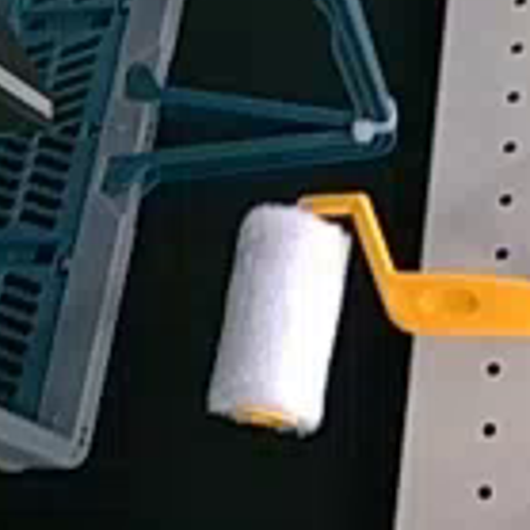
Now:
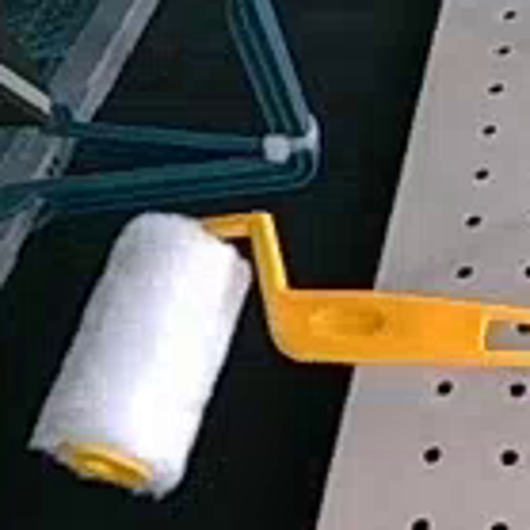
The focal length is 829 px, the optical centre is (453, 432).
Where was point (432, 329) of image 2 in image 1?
[516, 308]
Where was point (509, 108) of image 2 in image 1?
out of view
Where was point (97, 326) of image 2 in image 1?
[245, 309]
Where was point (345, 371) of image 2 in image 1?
hidden
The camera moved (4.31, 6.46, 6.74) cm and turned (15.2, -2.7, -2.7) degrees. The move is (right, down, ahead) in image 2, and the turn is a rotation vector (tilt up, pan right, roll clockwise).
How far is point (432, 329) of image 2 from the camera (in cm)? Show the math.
In image 1: (516, 308)
Lens distortion: small
Corrected for the turn = (516, 308) rotated by (-15.2, 2.7, 2.7) degrees = (556, 533)
Shift in y = 533 − 329 = 204 px
Pixels from centre = 533 − 432 = 101 px
Depth = (focal length × move down − pixels from centre × move ahead) / shift = (829 × 6.46 − 101 × 6.74) / 204 = (5355.34 − 680.74) / 204 = 4674.6 / 204 = 22.9 cm
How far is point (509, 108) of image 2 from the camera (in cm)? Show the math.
In image 1: out of view, so can't triangulate
Depth by eye ≈ 39.4 cm
